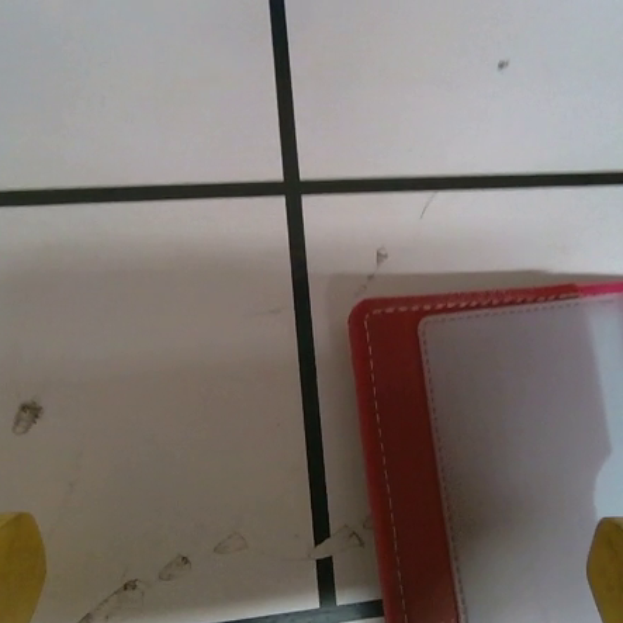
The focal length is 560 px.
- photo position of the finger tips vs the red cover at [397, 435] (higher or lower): lower
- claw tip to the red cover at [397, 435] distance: 3.8 centimeters
